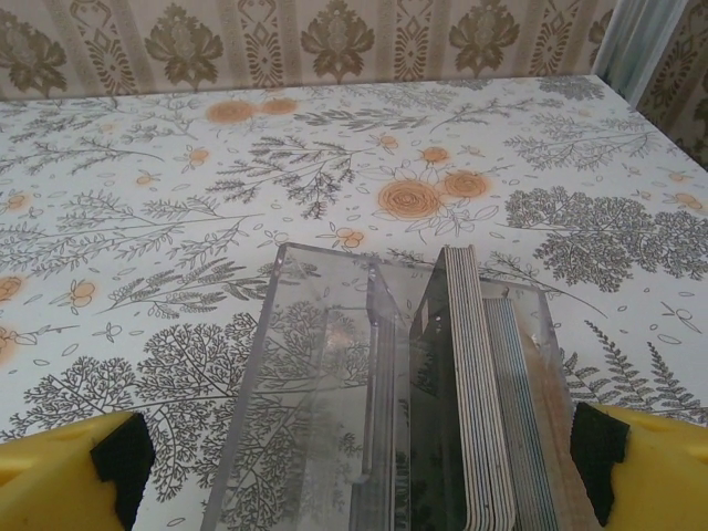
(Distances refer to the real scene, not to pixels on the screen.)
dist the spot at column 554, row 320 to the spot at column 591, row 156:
6.4 inches
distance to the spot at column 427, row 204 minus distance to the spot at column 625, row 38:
-5.0 inches
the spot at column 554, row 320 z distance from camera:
8.4 inches
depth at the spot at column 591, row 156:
12.3 inches
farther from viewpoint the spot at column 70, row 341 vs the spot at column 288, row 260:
The spot at column 70, row 341
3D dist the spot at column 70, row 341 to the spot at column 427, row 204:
8.2 inches
